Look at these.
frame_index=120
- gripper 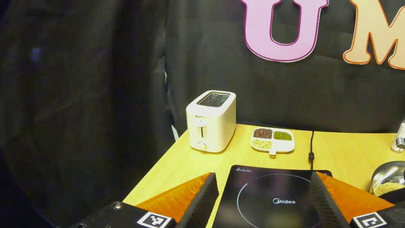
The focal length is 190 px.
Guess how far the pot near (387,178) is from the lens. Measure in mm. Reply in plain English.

In this image, the depth of the pot near (387,178) is roughly 280mm.

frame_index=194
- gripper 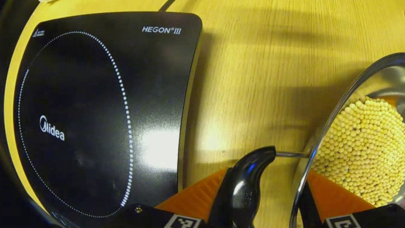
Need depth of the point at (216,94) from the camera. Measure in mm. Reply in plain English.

The range from the camera to the point at (216,94) is 171mm.

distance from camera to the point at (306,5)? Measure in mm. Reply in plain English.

The point at (306,5) has a depth from the camera of 158mm.

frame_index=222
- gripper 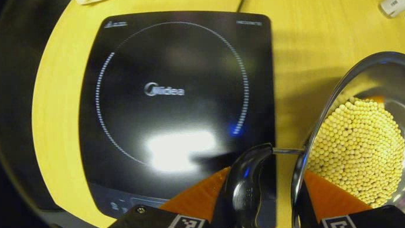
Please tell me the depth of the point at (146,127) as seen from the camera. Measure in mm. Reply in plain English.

The camera sees the point at (146,127) at a depth of 217mm.

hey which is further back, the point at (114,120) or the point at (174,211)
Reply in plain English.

Between the point at (114,120) and the point at (174,211), the more distant from the lens is the point at (114,120).

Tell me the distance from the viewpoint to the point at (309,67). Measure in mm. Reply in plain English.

The point at (309,67) lies at roughly 242mm from the camera.

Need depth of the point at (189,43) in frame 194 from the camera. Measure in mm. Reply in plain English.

The point at (189,43) in frame 194 is at a depth of 136mm.

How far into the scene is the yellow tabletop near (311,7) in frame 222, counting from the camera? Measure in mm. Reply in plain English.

The distance from the camera to the yellow tabletop near (311,7) in frame 222 is 253mm.

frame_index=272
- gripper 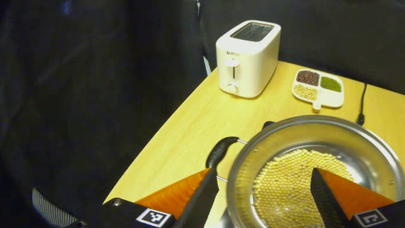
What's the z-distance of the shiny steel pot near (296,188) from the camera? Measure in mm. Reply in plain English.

In this image, the depth of the shiny steel pot near (296,188) is roughly 254mm.

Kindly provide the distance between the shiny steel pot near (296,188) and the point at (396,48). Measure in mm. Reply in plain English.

The estimated distance from the point at (396,48) to the shiny steel pot near (296,188) is 503mm.

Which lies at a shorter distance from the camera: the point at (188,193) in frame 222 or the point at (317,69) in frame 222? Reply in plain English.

Out of the point at (188,193) in frame 222 and the point at (317,69) in frame 222, closest to the camera is the point at (188,193) in frame 222.

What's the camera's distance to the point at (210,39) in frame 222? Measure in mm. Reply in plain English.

The distance from the camera to the point at (210,39) in frame 222 is 222mm.

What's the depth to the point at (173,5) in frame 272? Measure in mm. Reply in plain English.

The point at (173,5) in frame 272 is at a depth of 515mm.

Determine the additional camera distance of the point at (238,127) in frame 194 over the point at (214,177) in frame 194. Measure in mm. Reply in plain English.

Subtracting the depth of the point at (214,177) in frame 194 from that of the point at (238,127) in frame 194 gives 36mm.

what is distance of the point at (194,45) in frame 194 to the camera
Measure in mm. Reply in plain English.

The point at (194,45) in frame 194 has a depth from the camera of 136mm.

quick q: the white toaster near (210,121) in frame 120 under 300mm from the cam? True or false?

False.

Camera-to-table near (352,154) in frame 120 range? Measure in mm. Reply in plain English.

From where the picture was taken, the table near (352,154) in frame 120 is about 460mm away.

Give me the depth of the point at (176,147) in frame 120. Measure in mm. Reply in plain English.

The distance between the camera and the point at (176,147) in frame 120 comes out to 636mm.

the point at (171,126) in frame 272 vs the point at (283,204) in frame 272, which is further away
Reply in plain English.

Seen from the camera, of the point at (171,126) in frame 272 and the point at (283,204) in frame 272 the further one is the point at (171,126) in frame 272.

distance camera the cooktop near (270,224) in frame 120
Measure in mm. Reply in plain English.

The camera is separated from the cooktop near (270,224) in frame 120 by 285mm.

